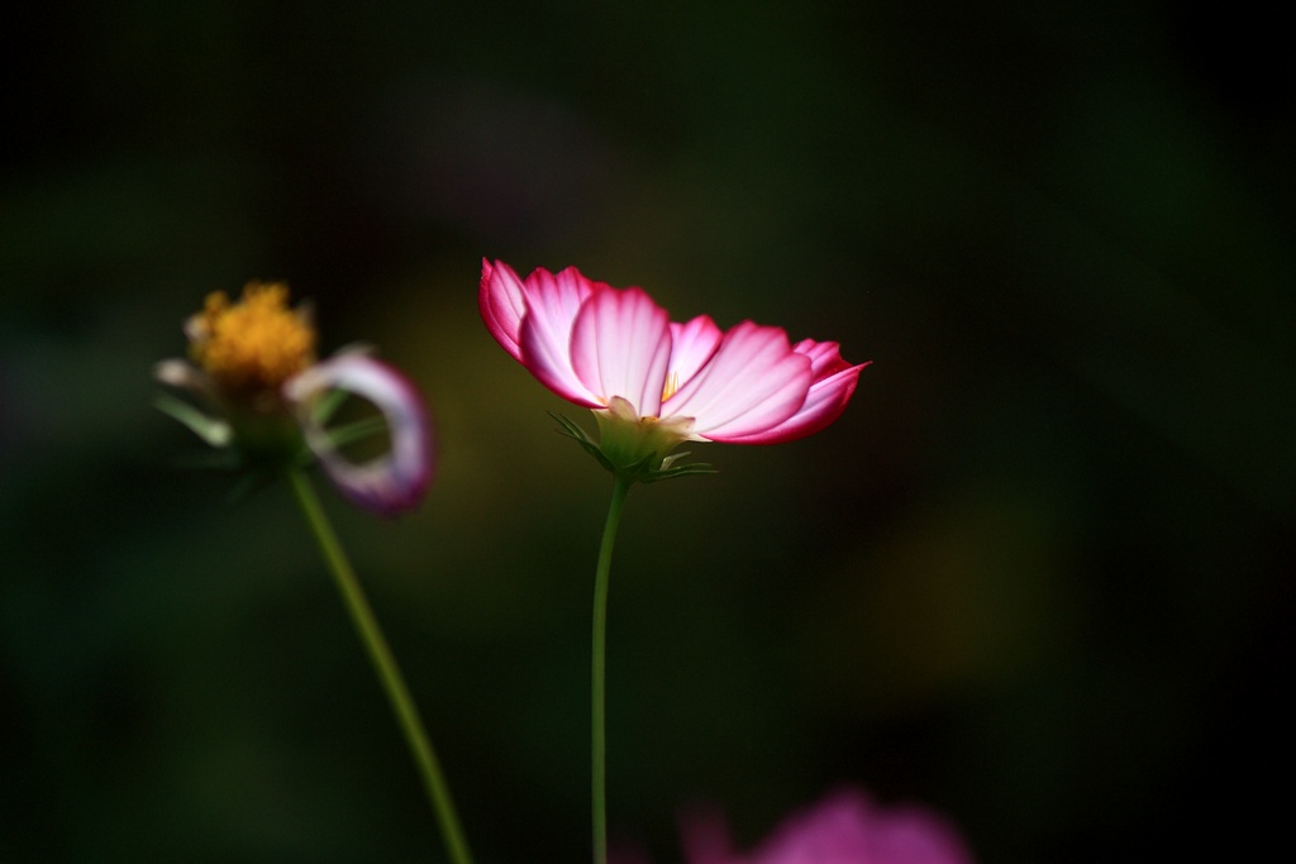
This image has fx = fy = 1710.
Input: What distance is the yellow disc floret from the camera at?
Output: 9.4 inches.
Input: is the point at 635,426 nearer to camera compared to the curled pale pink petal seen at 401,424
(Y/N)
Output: Y.
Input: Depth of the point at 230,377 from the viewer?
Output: 9.2 inches.
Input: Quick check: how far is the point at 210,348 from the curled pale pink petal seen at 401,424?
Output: 1.3 inches.
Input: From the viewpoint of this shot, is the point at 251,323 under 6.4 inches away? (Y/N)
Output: N.
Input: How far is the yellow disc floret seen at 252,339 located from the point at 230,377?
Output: 0.3 inches.
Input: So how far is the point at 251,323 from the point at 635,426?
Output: 3.2 inches.
